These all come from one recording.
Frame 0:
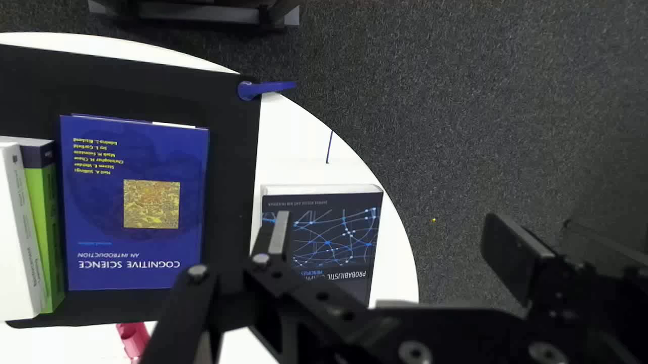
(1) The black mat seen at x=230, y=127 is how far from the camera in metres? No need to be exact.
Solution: Around 0.54 m.
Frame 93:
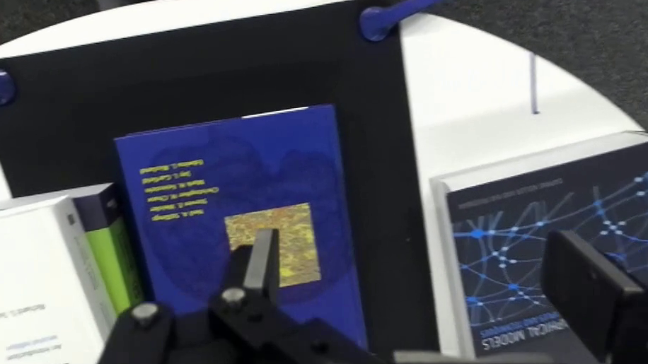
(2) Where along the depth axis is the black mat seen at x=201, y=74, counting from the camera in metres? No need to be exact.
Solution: 0.42 m from the camera.
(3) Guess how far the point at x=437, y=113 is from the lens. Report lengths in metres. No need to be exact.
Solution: 0.46 m.
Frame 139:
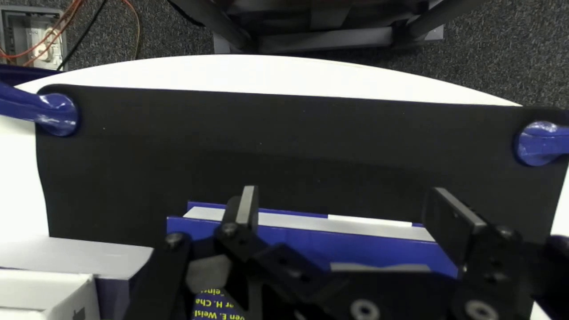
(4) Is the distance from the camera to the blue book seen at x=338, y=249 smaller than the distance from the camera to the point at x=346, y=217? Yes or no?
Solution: Yes.
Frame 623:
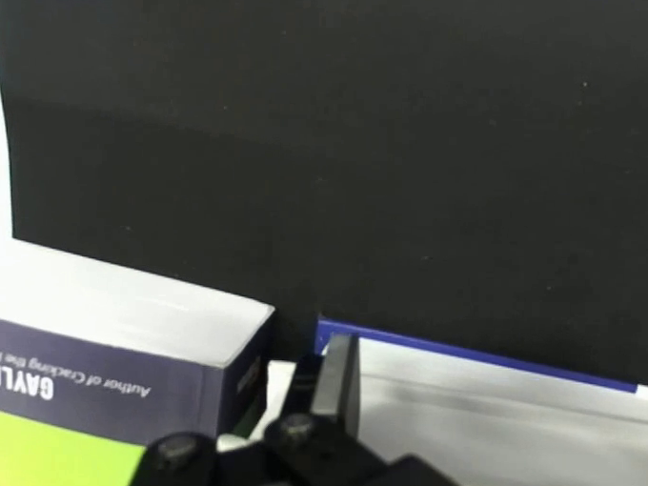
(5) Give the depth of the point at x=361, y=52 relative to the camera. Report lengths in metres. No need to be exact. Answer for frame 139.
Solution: 0.88 m.
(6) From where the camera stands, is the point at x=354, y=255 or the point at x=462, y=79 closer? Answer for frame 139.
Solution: Pretty sure it's the point at x=354, y=255.
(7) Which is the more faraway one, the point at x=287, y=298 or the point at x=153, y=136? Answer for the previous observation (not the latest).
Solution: I think the point at x=153, y=136.
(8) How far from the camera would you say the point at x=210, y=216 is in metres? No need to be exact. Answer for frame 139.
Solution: The camera is 0.20 m from the point at x=210, y=216.
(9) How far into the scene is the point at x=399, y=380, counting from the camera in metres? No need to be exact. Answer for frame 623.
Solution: The depth is 0.21 m.
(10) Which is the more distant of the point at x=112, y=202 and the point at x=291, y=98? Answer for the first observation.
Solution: The point at x=291, y=98 is the farther one.
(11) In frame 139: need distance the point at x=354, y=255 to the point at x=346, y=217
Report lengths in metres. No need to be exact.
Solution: Approximately 0.04 m.
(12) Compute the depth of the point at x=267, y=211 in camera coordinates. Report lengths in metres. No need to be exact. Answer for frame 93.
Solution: Around 0.42 m.
